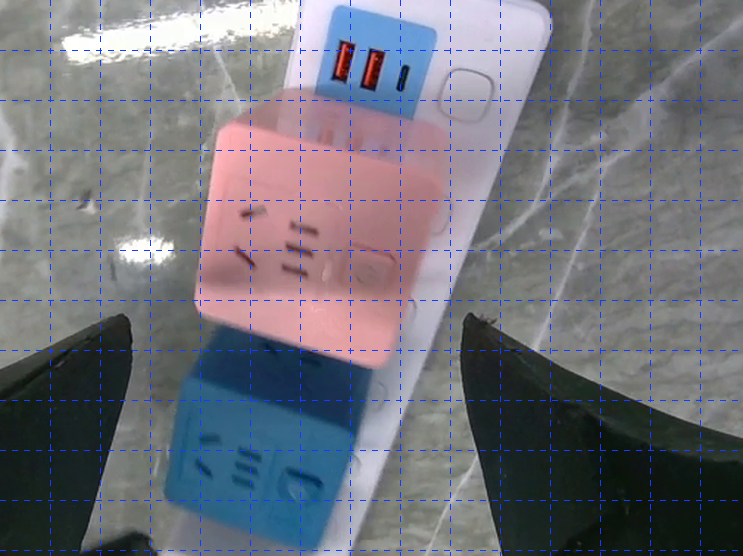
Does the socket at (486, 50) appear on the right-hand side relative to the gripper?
yes
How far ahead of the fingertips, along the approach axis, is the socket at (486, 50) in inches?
about 3.4 in
